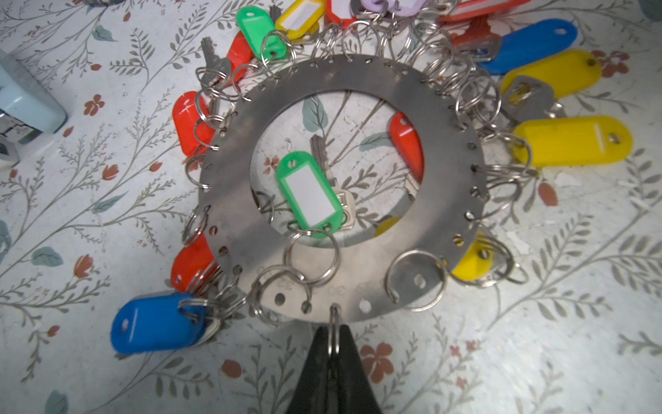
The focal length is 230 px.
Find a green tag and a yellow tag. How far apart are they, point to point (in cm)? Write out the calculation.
Green tag: at (311, 197), depth ≈ 11.6 cm
Yellow tag: at (587, 140), depth ≈ 10.4 cm
Difference in the image plane ≈ 12.7 cm
Depth difference = 11.6 − 10.4 = 1.2 cm
Straight-line distance = √(difference in the image plane² + depth difference²) = √(12.7² + 1.2²) = 12.8 cm
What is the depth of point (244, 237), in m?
0.106
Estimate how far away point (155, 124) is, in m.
0.152
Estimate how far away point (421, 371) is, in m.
0.091
